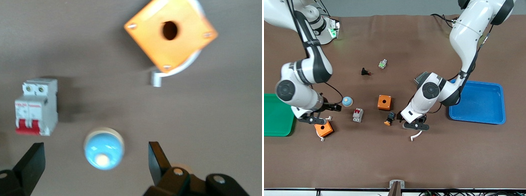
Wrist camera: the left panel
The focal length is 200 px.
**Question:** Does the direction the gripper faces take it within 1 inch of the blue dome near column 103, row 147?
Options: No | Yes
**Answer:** No

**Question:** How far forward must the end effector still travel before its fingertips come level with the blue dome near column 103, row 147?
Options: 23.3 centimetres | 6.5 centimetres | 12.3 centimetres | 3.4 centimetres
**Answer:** 12.3 centimetres

